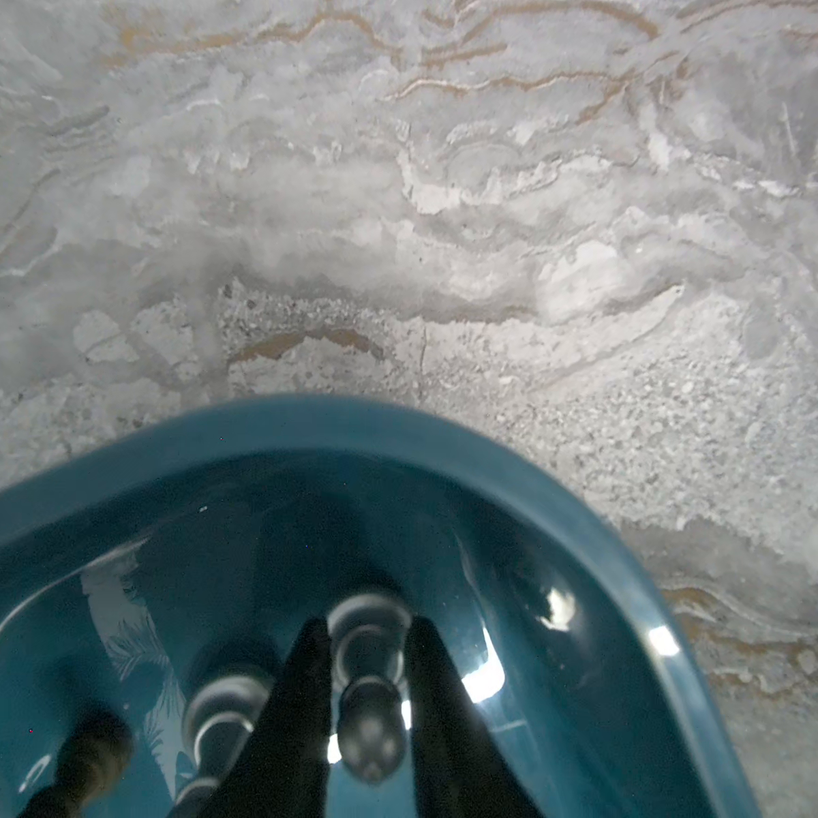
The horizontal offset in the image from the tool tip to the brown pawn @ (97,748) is 6 centimeters left.
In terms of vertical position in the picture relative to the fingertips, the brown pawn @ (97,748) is further down.
